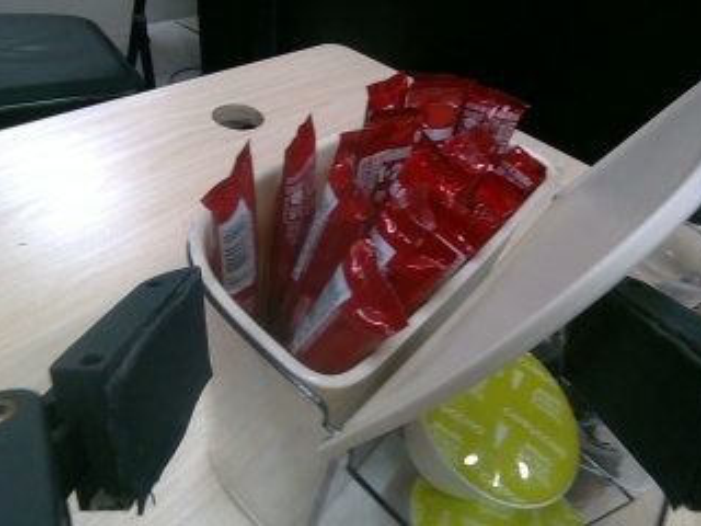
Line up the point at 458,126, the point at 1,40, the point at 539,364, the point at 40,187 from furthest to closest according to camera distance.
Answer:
the point at 1,40 → the point at 40,187 → the point at 458,126 → the point at 539,364

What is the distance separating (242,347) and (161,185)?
278mm

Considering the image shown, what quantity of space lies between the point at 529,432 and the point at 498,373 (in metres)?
0.019

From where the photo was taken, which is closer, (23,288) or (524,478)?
(524,478)

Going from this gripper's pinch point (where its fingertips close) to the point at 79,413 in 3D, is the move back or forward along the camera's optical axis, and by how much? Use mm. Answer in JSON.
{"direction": "back", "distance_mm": 50}

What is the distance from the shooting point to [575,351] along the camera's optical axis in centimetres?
8.6

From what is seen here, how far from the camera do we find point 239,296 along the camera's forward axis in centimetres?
15.2

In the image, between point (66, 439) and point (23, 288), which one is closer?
point (66, 439)

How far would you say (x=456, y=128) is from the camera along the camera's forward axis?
209mm

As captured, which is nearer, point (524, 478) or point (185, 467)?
point (524, 478)

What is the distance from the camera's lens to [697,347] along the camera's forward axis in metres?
0.062

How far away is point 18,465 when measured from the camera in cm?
5.2

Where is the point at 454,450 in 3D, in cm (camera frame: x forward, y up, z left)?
(12.8, -5.0, -2.8)

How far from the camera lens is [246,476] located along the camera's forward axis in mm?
182

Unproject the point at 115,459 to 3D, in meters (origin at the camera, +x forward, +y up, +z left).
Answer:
(0.064, -0.027, 0.033)

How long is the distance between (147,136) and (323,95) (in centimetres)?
19.9

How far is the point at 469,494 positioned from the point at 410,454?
0.025 metres

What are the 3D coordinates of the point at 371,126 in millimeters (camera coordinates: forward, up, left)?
(170, 49, -7)

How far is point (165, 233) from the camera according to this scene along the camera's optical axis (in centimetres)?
32.5

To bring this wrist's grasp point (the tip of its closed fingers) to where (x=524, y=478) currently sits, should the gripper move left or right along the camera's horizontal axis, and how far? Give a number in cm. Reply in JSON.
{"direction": "right", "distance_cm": 4.1}

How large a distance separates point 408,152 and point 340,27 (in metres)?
1.212

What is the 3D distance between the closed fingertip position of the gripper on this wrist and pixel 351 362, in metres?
0.025

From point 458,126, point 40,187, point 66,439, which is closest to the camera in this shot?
point 66,439

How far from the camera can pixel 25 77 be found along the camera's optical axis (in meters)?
0.857

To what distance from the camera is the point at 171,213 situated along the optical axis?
340 mm

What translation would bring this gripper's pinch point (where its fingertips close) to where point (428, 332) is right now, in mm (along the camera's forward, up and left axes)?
(26, -13, -16)

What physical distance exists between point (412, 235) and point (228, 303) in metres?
0.054
